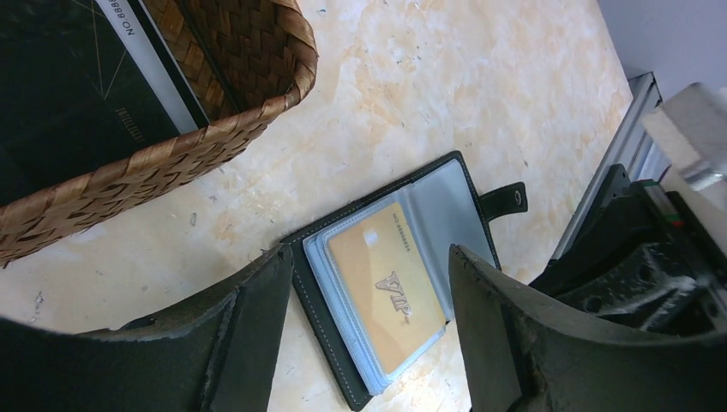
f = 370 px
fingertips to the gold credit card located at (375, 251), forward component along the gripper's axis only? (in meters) around 0.035 m
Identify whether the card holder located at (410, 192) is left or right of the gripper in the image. right
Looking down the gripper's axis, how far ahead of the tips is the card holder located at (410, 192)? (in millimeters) around 76 mm
